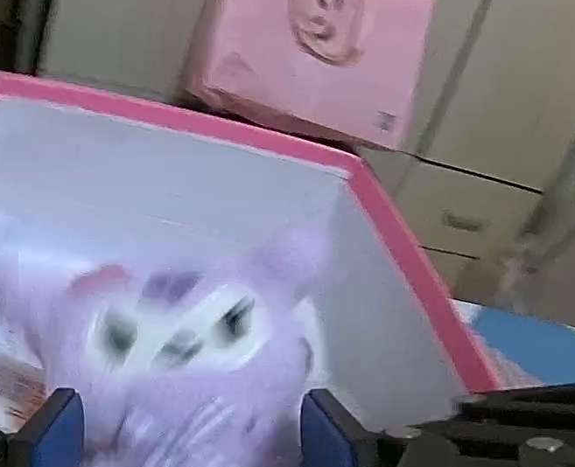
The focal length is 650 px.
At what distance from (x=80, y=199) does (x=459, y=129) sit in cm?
98.5

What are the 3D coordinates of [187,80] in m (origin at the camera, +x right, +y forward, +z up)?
(-0.157, 1.026, 0.248)

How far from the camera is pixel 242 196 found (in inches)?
14.34

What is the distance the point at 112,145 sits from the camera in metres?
0.33

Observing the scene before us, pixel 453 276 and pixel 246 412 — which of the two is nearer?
pixel 246 412

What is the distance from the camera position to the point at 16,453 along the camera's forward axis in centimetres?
10.0

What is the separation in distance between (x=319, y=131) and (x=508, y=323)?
0.52 m

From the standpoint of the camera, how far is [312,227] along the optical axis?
382 millimetres

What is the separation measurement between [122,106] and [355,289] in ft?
0.50

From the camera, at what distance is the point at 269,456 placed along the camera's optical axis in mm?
143

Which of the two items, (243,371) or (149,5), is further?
(149,5)

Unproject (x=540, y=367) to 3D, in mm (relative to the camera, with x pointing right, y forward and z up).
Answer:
(200, 476, -102)

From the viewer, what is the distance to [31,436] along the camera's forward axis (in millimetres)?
106

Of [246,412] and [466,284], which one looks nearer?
[246,412]

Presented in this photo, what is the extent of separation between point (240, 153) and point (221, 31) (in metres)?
0.58

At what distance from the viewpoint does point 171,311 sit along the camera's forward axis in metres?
0.16

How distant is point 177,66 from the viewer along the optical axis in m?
1.02

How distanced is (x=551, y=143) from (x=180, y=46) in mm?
778

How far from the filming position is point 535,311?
1.32 m

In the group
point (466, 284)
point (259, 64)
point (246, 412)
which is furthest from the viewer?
point (466, 284)

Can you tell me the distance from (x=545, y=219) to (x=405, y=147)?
398 mm

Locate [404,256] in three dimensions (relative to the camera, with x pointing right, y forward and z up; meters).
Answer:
(0.056, 0.308, -0.011)

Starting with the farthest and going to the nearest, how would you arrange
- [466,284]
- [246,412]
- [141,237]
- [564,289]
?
[466,284]
[564,289]
[141,237]
[246,412]
